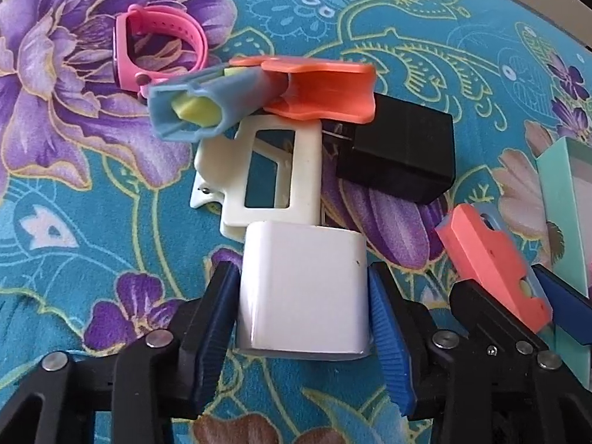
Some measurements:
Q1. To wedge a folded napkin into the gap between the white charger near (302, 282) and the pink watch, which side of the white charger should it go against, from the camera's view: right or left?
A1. left

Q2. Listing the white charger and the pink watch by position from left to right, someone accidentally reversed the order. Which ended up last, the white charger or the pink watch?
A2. the pink watch

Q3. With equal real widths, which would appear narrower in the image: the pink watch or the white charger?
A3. the pink watch

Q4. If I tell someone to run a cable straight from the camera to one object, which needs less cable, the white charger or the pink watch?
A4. the white charger

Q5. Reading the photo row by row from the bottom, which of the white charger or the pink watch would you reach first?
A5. the white charger

